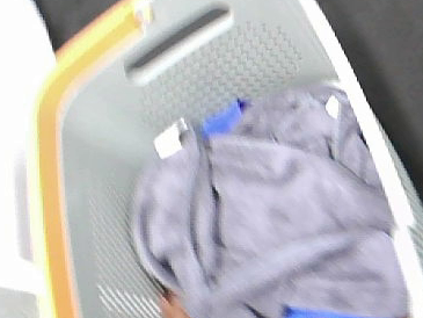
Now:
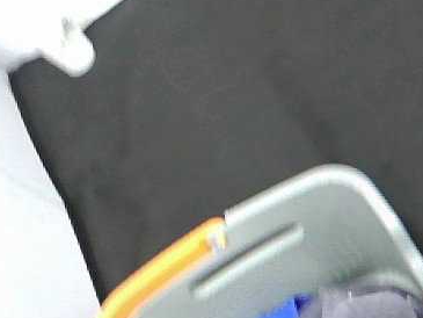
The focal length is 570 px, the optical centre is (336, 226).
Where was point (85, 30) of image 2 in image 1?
out of view
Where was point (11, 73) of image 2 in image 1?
out of view
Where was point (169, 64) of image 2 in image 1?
out of view
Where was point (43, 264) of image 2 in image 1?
[15, 74]
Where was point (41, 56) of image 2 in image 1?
out of view
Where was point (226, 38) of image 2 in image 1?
out of view
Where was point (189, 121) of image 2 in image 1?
out of view
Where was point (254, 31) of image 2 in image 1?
out of view
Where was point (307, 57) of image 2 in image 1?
out of view
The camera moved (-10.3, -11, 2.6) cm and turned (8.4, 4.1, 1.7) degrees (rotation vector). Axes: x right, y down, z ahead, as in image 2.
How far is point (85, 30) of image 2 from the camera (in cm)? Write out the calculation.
In image 1: out of view, so can't triangulate
Depth ~ 95.9 cm
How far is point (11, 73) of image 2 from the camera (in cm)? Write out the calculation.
In image 1: out of view, so can't triangulate
Depth ~ 98.3 cm
